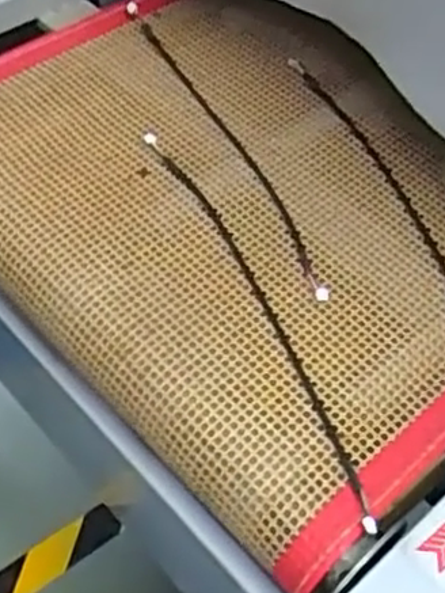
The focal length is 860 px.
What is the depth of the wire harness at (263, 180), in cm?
56.8
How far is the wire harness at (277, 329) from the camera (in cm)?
48.2
